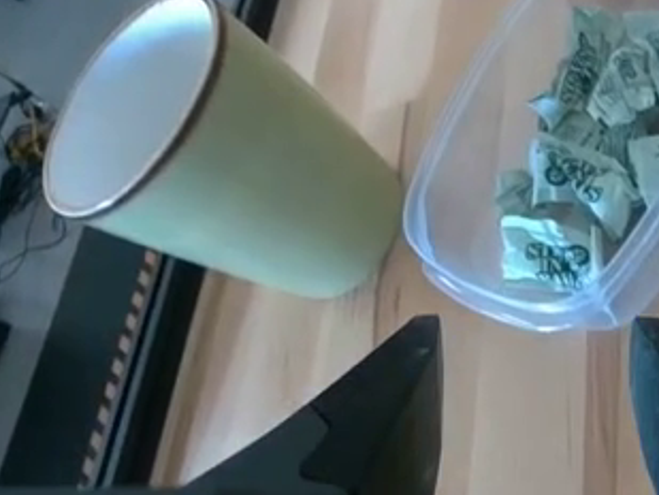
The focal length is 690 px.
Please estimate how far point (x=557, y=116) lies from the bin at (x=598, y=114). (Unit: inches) 1 in
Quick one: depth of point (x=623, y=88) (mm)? 231 mm
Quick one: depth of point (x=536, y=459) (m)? 0.23 m
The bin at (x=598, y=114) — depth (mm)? 229 mm
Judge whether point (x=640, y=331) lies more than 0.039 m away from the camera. yes
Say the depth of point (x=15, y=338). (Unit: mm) 2453 mm
